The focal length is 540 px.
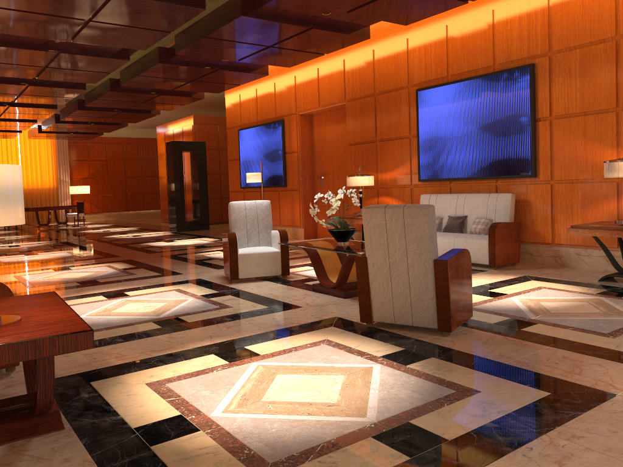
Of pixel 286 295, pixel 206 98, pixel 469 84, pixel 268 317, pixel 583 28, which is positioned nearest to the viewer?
pixel 268 317

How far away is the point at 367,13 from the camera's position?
6.83 m

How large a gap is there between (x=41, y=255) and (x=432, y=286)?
347 inches

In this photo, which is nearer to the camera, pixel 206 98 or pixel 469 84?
pixel 469 84

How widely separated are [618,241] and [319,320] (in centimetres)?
362

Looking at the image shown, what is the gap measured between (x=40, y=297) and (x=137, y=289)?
3.20 metres

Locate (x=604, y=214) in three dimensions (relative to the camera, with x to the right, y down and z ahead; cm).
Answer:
(342, 3, 629)

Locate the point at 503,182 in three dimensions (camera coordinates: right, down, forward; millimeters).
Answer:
(2628, -409, 7380)

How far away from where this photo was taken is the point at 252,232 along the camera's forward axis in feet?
22.6

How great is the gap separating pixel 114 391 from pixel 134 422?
1.58ft

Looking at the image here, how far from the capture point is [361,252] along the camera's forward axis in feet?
16.4

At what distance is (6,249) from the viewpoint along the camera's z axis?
1163 cm

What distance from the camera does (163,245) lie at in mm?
11305

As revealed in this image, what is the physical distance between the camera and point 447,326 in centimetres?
384

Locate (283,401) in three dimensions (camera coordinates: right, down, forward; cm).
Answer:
(-15, 99, 283)

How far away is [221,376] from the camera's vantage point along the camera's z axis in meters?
3.24

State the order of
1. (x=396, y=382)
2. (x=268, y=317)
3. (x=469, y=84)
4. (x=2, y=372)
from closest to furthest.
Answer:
1. (x=396, y=382)
2. (x=2, y=372)
3. (x=268, y=317)
4. (x=469, y=84)

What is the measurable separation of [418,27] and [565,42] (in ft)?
8.28

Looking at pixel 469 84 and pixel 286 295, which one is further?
pixel 469 84

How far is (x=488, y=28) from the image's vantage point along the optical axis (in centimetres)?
741

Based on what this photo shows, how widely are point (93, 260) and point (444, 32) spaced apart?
22.1ft

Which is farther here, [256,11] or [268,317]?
[256,11]

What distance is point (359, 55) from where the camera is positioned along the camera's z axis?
9.57m
